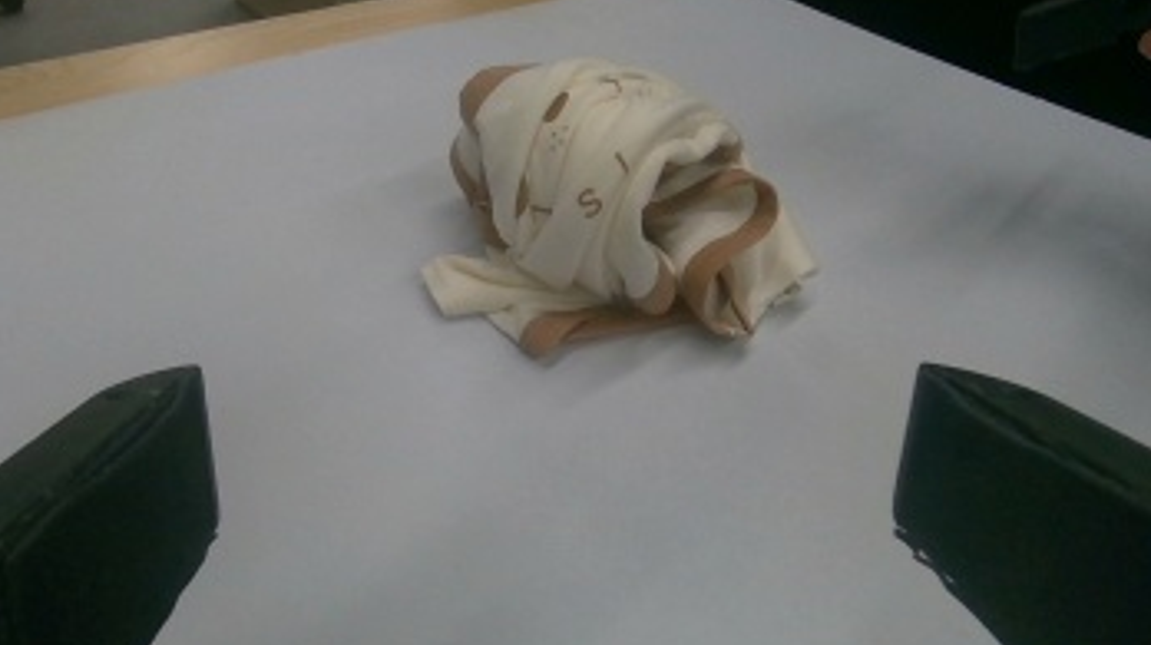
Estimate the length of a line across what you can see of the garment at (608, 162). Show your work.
Physical span ≈ 9.3 cm
Edges: (600, 61), (623, 331)
Span in pixels = √((623 - 600)² + (331 - 61)²) = 271 px
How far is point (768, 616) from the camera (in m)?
0.183
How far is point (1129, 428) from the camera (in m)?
0.246
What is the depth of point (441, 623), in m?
0.173
